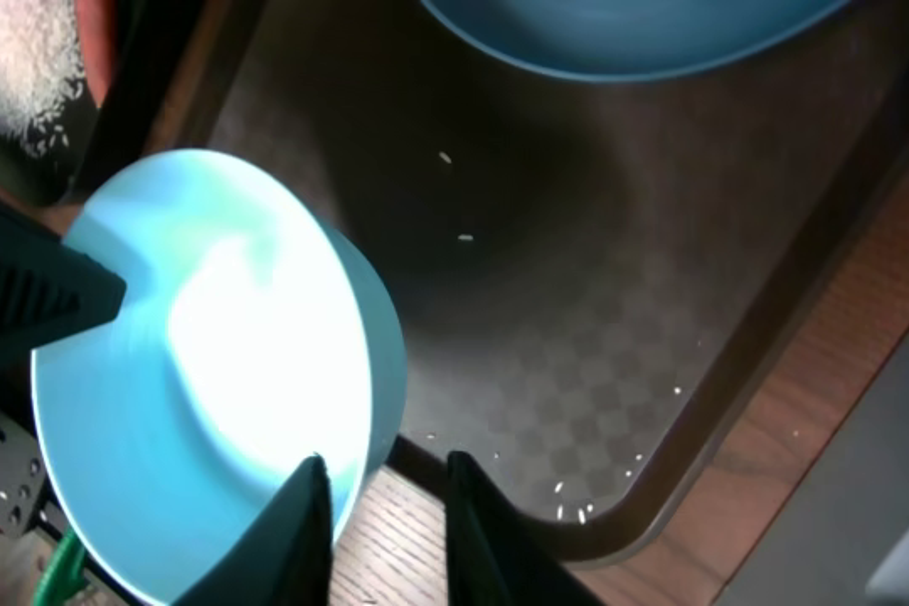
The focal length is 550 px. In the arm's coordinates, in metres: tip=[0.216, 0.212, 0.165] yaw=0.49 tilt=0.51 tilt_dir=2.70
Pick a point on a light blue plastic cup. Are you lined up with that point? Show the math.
Light blue plastic cup: pixel (239, 376)
Going straight down, the gripper lands at: (493, 366)
Offset right in the image ≈ -0.074 m
Offset up in the image ≈ 0.006 m
Image right, in the arm's axes = (cos(yaw), sin(yaw)) = (cos(0.49), sin(0.49)) = (0.882, 0.471)
Image up, in the arm's axes = (-sin(yaw), cos(yaw)) = (-0.471, 0.882)
Move = offset right × image right + offset up × image up = -0.074 × (0.882, 0.471) + 0.006 × (-0.471, 0.882) = (-0.068, -0.030) m
Target = tip + move = (0.216, 0.212) + (-0.068, -0.030) = (0.148, 0.182) m
Distance to move = √((-0.068)² + (-0.030)²) = 0.074 m
Lined up (within 0.02 m)? 0.074 ≥ 0.02, so no
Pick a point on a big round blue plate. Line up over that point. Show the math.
Big round blue plate: pixel (595, 41)
Going straight down, the gripper lands at: (493, 366)
Offset right in the image ≈ 0.043 m
Offset up in the image ≈ 0.142 m
Image right, in the arm's axes = (cos(yaw), sin(yaw)) = (cos(0.49), sin(0.49)) = (0.882, 0.471)
Image up, in the arm's axes = (-sin(yaw), cos(yaw)) = (-0.471, 0.882)
Move = offset right × image right + offset up × image up = 0.043 × (0.882, 0.471) + 0.142 × (-0.471, 0.882) = (-0.029, 0.145) m
Target = tip + move = (0.216, 0.212) + (-0.029, 0.145) = (0.187, 0.357) m
Distance to move = √((-0.029)² + 0.145²) = 0.148 m
Lined up before the move (within 0.02 m)? 0.148 ≥ 0.02, so no
